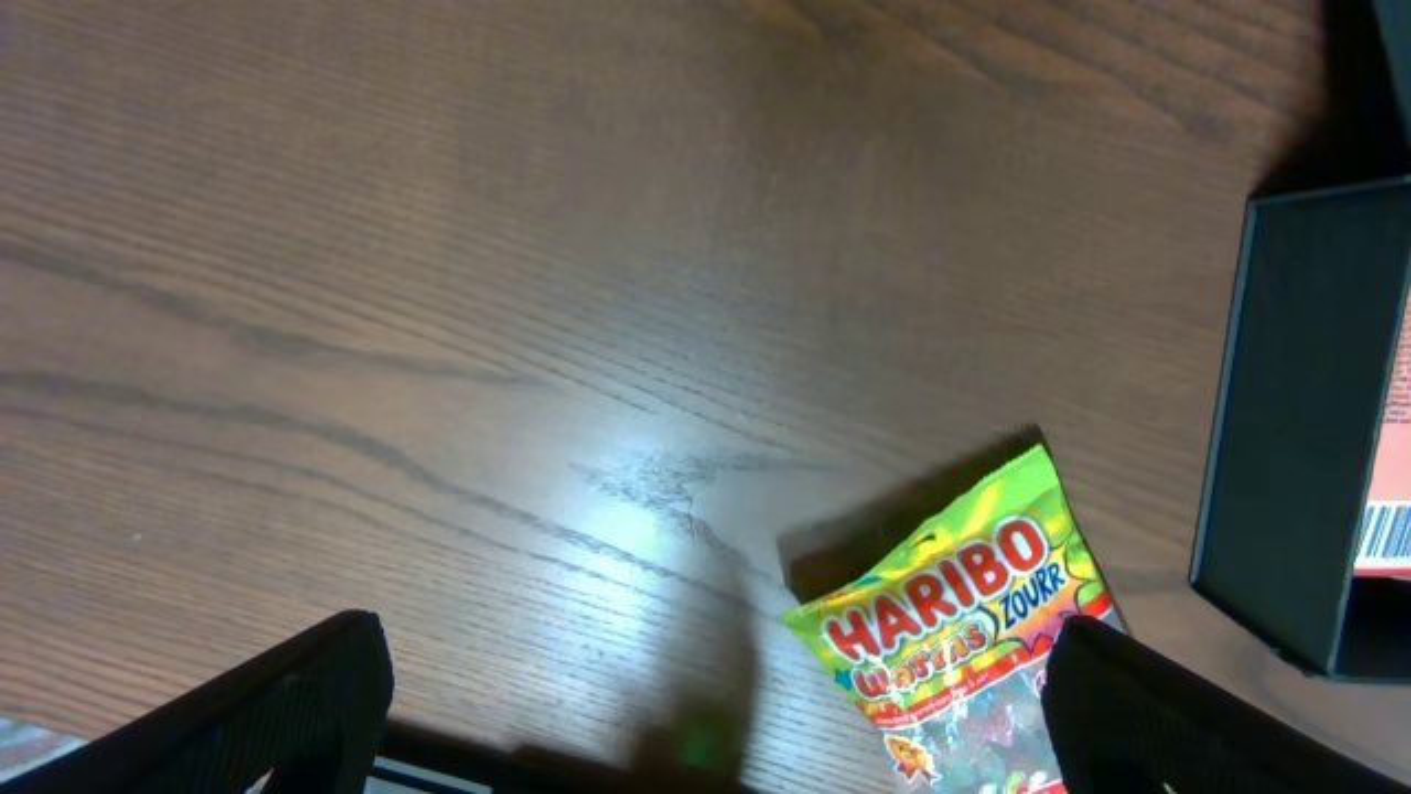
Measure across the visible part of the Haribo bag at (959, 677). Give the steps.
True span ≈ 12.4 cm
Opposite edges: (883, 730), (1101, 580)
Apparent span = √((1101 − 883)² + (730 − 580)²) = 265 px
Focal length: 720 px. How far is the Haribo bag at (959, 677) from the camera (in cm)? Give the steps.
Depth = focal length × true span ÷ apparent span = 720 × 12.4 ÷ 265 = 33.7 cm
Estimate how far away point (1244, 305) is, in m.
0.31
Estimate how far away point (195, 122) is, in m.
0.33
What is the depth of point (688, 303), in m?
0.33
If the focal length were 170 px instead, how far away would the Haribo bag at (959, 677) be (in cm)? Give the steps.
Depth = focal length × true span ÷ apparent span = 170 × 12.4 ÷ 265 = 8.0 cm
